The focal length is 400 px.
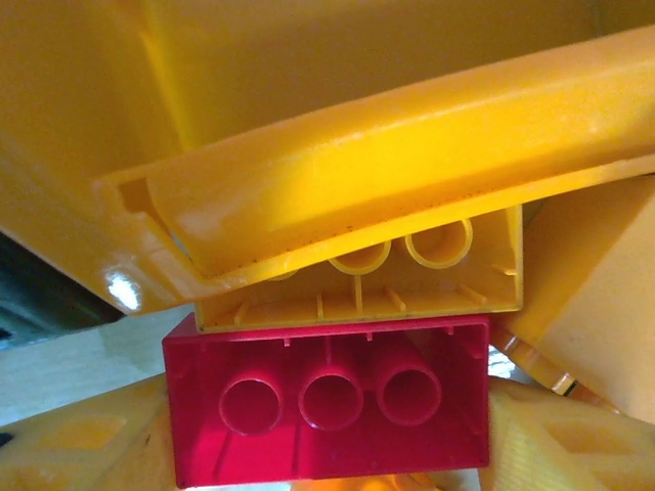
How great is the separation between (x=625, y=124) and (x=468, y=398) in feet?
0.19

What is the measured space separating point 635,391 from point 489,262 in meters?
0.03

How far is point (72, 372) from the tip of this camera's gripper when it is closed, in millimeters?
66

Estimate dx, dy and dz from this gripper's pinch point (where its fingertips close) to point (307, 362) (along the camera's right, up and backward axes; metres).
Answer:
(-0.005, 0.005, 0.012)

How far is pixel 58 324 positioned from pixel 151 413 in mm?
27

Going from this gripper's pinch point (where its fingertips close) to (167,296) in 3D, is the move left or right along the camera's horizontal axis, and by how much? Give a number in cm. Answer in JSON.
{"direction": "left", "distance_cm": 2.5}

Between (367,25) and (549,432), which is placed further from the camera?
(367,25)

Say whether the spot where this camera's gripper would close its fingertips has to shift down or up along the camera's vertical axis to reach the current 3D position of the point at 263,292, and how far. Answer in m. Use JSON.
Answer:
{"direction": "up", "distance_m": 0.020}

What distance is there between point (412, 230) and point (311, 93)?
47 mm

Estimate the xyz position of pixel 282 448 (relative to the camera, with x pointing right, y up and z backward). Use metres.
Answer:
(-0.009, -0.042, -0.083)

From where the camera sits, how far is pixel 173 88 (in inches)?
3.50

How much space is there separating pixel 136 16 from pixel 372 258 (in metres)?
0.07

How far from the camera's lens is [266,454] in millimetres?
82

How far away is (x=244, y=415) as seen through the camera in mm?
81

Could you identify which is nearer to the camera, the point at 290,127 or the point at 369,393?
the point at 290,127

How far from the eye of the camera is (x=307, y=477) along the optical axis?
0.08 meters

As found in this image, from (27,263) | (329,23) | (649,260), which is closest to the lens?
(27,263)

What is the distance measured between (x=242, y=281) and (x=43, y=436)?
4.0 cm

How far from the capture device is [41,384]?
0.10 m

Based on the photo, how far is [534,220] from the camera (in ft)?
0.31

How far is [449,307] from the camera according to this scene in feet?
0.26

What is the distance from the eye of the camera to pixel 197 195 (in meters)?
0.05

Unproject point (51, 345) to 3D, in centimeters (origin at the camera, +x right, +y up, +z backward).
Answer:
(-6.9, -2.5, -10.0)

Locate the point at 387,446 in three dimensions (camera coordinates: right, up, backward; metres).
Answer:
(0.012, -0.041, -0.082)

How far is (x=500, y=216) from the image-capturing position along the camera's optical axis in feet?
0.26

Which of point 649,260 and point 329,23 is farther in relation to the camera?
point 329,23

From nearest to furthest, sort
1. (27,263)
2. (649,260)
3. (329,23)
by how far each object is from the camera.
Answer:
(27,263) → (649,260) → (329,23)
